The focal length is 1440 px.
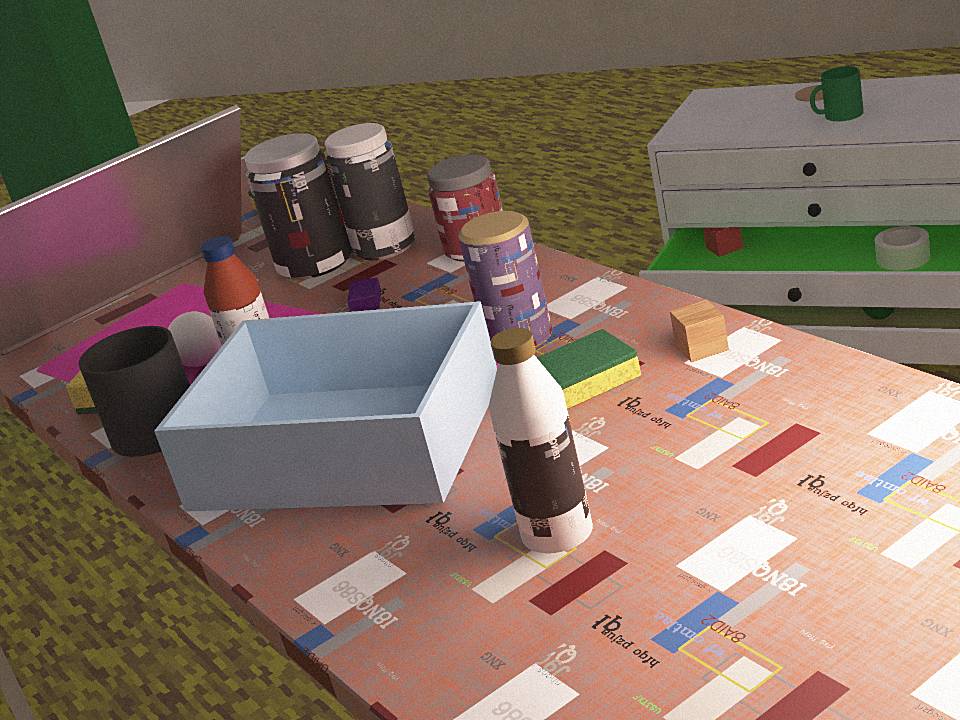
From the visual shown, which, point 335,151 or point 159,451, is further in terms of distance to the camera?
point 335,151

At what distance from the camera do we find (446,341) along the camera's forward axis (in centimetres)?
130.0

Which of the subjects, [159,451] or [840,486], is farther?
[159,451]

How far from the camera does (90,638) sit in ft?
9.019

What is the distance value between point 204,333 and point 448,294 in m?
0.254

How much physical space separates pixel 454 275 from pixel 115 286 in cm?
41.9

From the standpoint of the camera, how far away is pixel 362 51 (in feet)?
18.031

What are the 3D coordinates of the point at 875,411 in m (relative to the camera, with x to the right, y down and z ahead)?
(0.313, 0.041, 1.137)

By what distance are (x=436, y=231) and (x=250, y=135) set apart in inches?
150.83

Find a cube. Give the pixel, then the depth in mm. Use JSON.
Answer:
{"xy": [699, 330], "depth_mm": 1255}

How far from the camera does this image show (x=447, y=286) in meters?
1.519

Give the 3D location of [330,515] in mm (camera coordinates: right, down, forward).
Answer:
(-122, 127, 1179)

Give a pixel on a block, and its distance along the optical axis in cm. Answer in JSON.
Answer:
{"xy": [364, 295], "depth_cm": 150.3}

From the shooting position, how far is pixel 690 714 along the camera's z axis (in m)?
0.890

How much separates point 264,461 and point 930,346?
1858mm

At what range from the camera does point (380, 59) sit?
5480 millimetres

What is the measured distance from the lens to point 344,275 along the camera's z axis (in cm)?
160.5

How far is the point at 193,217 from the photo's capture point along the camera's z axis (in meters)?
1.688

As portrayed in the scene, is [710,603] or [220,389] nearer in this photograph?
[710,603]
